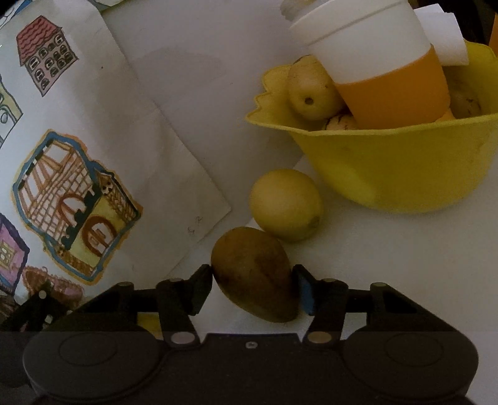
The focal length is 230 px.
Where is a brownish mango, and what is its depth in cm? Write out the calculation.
Location: (254, 274)
Edges: (223, 293), (290, 261)
Span in pixels = √((290 - 223)² + (293 - 261)²) = 74 px
Real span ≈ 4.3 cm
Depth = focal length · real span / span in pixels = 230 · 4.3 / 74 = 13.4 cm
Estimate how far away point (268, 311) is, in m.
0.12
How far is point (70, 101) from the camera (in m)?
0.12
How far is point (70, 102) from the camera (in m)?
0.12
